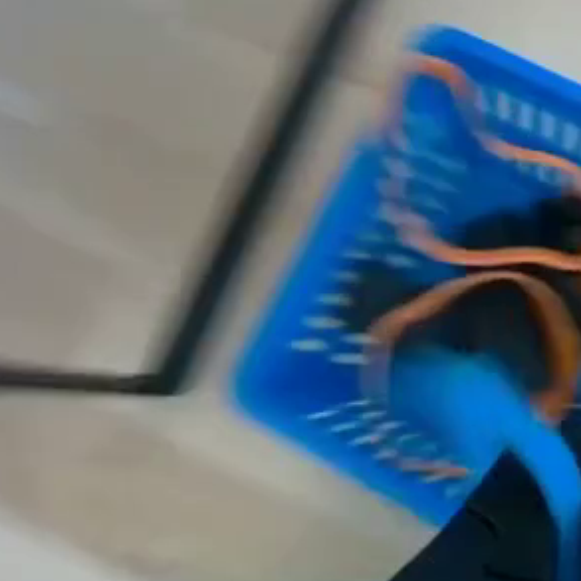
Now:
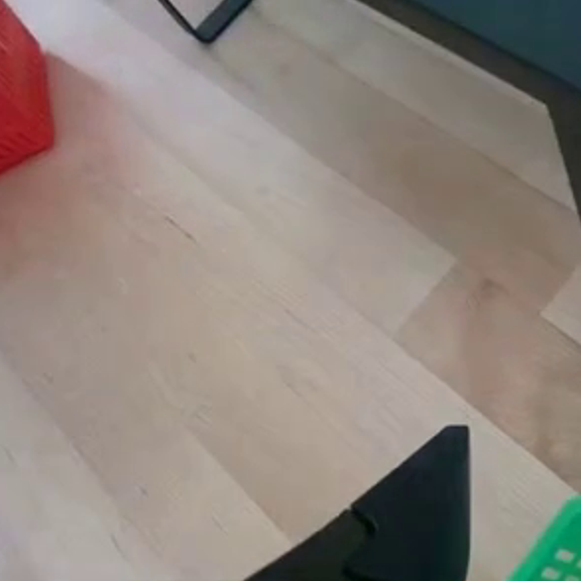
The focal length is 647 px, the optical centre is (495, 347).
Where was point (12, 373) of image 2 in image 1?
out of view
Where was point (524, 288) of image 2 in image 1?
[39, 357]
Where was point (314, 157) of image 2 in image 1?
out of view
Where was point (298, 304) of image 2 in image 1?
out of view
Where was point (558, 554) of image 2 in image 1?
out of view
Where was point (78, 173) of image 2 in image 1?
out of view
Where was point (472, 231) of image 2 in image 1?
out of view
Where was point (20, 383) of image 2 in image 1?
out of view
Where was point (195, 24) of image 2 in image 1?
out of view
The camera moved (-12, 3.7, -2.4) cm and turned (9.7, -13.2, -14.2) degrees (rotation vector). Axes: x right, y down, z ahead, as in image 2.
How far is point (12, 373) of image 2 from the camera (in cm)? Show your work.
Match in image 1: out of view, so can't triangulate
Depth by eye ≈ 33.7 cm
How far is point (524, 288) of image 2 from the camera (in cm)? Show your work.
Match in image 1: (39, 357)
Lens distortion: too large to triangulate
Depth by eye ≈ 28.0 cm
